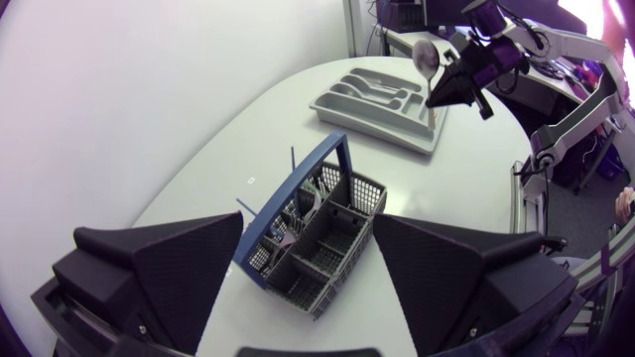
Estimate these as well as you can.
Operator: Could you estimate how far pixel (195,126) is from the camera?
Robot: It's roughly 26.1 inches from the lens.
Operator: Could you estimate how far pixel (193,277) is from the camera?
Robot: It's roughly 2.6 inches from the lens.
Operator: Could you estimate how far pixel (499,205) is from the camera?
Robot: It's roughly 14.2 inches from the lens.
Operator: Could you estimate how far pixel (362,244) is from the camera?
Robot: It's roughly 12.2 inches from the lens.
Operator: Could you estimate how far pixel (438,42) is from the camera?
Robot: It's roughly 39.7 inches from the lens.
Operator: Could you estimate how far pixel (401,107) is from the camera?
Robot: It's roughly 22.3 inches from the lens.
